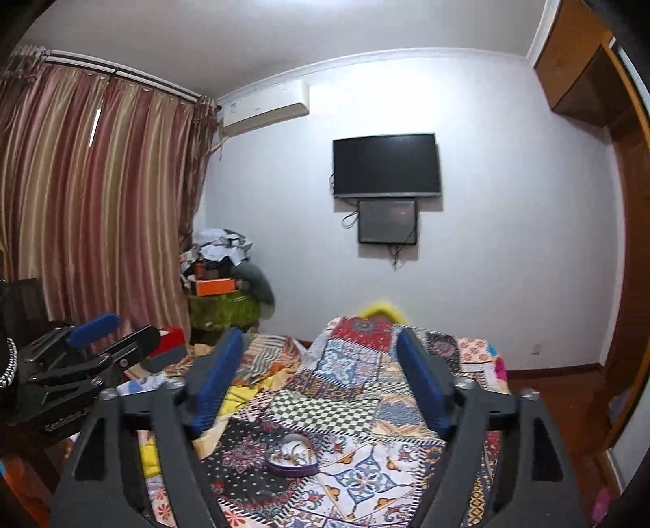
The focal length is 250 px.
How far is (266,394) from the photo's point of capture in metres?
0.624

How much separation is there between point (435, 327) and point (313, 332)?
37.07 inches

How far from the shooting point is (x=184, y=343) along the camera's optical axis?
49.55 inches

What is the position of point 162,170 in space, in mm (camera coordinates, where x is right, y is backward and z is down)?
(-1298, -1718, -830)

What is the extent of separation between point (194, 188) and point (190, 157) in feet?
1.005

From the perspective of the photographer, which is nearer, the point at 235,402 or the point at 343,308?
the point at 235,402

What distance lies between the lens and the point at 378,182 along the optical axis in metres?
1.566

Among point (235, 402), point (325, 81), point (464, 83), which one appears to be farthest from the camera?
point (325, 81)

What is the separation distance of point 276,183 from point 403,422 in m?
1.878

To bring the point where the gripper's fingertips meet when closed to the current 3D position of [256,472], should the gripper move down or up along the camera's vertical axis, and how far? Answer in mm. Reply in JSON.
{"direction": "down", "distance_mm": 338}

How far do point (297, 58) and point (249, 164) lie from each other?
107.5 centimetres

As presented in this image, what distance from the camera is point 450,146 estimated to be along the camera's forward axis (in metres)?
1.388

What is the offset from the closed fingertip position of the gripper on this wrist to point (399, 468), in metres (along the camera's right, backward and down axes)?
(0.155, -0.211, 0.338)

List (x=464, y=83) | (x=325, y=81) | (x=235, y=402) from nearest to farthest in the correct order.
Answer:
(x=235, y=402), (x=464, y=83), (x=325, y=81)

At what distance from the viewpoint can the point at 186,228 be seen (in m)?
2.097

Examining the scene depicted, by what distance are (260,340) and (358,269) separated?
2.747 feet

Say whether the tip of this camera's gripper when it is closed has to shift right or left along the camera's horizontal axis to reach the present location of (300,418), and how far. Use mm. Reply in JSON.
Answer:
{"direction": "left", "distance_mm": 37}

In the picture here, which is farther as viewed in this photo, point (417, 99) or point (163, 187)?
point (163, 187)

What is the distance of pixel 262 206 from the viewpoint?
2.018 m

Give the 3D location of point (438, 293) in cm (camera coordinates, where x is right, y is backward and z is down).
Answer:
(82.2, -154.7, 17.0)

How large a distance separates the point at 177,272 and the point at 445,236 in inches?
80.00

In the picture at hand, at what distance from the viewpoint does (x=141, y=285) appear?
1587mm

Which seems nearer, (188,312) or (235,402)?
(235,402)

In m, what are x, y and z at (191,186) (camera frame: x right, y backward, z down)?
(-1.155, -2.037, -0.759)

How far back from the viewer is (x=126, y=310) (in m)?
1.449

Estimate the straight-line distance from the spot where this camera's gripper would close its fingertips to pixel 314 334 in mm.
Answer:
1895

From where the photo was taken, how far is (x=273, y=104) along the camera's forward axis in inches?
68.51
